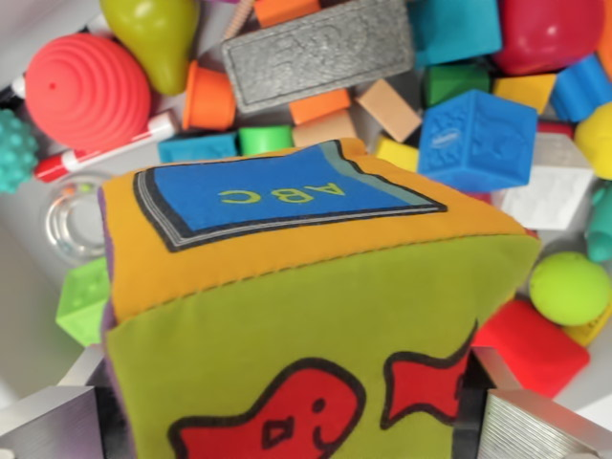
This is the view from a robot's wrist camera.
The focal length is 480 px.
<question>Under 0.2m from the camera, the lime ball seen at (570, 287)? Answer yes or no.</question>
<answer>no</answer>
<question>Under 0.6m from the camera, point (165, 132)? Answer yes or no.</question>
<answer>yes</answer>
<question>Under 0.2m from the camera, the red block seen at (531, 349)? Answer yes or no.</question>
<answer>no</answer>
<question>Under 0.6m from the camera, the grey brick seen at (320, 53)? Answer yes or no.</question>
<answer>yes</answer>
